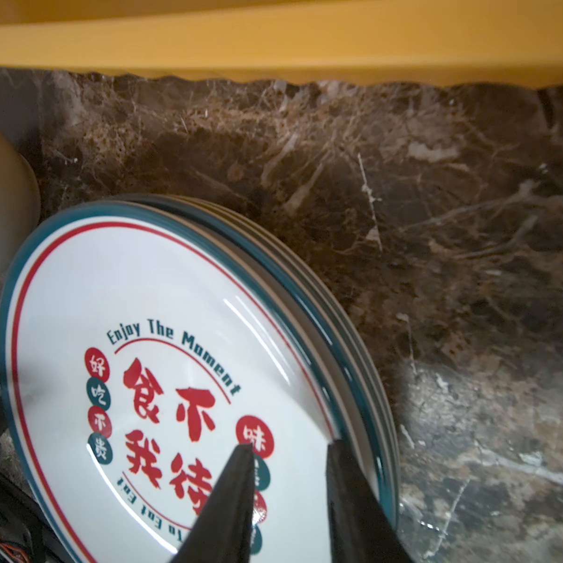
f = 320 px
Which direction and how far sideways to align the fingertips with the top plate at (155, 366)?
5.9 cm left or so.
How far away does the top plate at (155, 366) sit from the point where this was shot?
That's 14.1 cm.
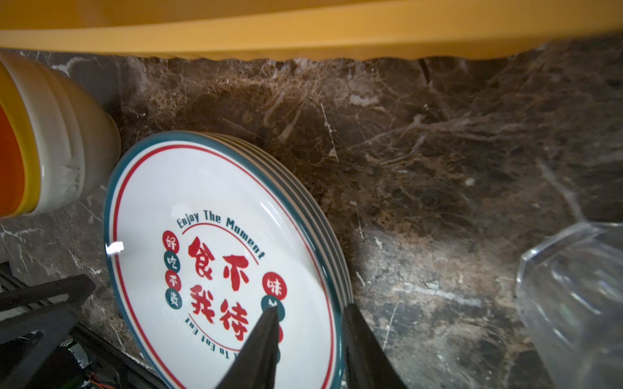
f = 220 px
Which direction and how far sideways to align the fingertips with the top plate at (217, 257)?
6.4 cm left or so.
How far away does the top plate sit from the point where this was shot?
That's 15.1 cm.
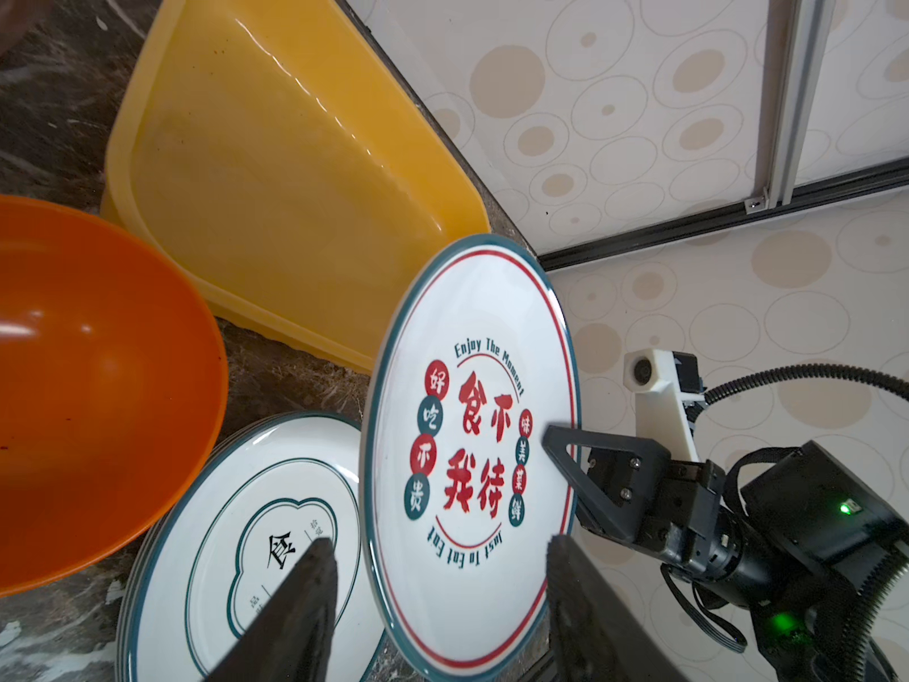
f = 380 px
Which direction and how far sideways to align the fingertips with the orange bowl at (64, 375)?
15.6 cm left or so.
How far away does the orange bowl sit from the point where this was shot?
That's 16.0 cm.
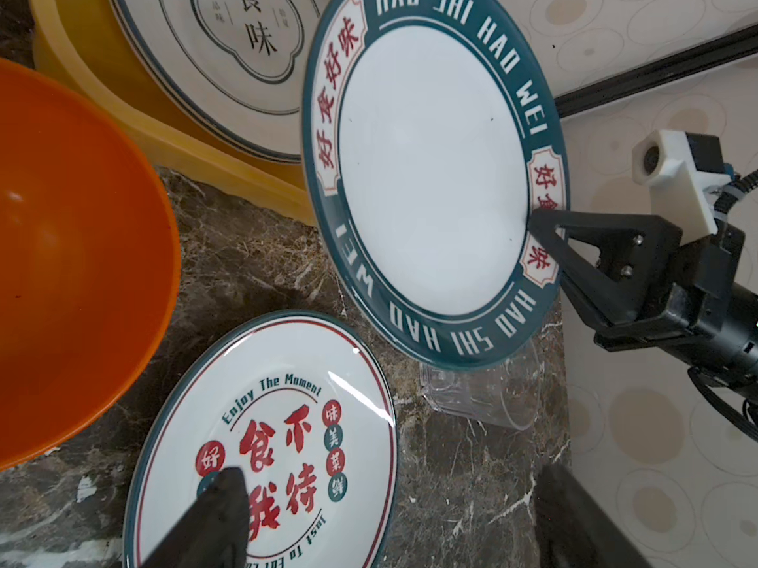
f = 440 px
Which direction and how far sideways to align the fingertips with the plate at (432, 127)?
2.6 cm right or so.
How far away does the plate at (432, 127) sit from the point where this was shot?
That's 23.8 cm.
